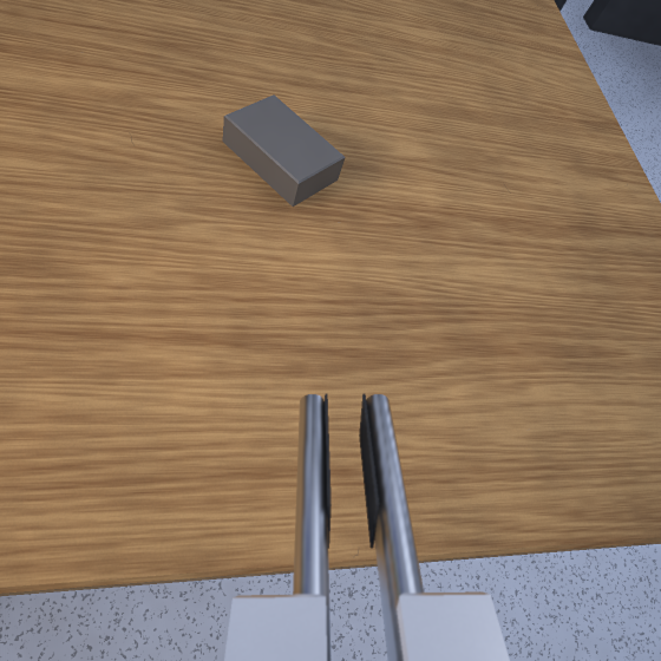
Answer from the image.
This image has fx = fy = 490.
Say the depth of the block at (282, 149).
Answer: 30.6cm
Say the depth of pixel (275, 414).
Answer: 24.5cm
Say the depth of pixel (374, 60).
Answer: 41.5cm
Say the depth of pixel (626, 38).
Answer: 216.3cm
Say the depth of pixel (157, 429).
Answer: 22.9cm
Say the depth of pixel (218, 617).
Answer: 77.5cm
